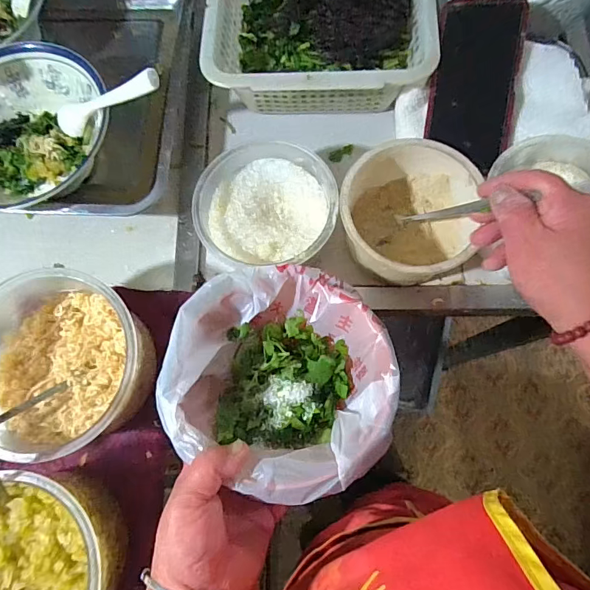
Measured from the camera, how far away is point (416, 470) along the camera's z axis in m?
1.237

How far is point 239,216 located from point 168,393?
187 mm

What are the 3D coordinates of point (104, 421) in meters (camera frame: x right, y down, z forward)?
(-0.155, 0.104, 0.353)

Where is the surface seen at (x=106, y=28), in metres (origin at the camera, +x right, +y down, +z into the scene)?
(-0.242, -0.341, 0.554)

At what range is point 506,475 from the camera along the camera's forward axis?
1.227 metres

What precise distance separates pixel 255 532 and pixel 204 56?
444mm

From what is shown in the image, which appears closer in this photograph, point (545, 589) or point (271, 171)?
point (545, 589)

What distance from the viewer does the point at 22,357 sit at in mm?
418

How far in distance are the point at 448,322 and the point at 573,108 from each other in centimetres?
47.2

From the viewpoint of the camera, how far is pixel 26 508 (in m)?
0.357

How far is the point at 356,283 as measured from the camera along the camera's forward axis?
0.475 meters

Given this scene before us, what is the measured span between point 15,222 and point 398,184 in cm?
43.4

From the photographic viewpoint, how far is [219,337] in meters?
0.399

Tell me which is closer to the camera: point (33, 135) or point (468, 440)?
point (33, 135)

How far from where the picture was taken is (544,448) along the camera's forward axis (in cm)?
122.3

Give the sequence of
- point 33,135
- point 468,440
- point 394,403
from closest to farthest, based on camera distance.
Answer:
1. point 394,403
2. point 33,135
3. point 468,440

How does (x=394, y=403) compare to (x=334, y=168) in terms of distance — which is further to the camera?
(x=334, y=168)

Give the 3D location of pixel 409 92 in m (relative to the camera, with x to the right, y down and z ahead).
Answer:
(0.119, -0.212, 0.452)

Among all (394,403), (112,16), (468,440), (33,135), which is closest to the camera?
(394,403)

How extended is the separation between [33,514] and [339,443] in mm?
260

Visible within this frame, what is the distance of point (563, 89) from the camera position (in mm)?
420

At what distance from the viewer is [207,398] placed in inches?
15.24

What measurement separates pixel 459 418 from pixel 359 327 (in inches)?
40.90
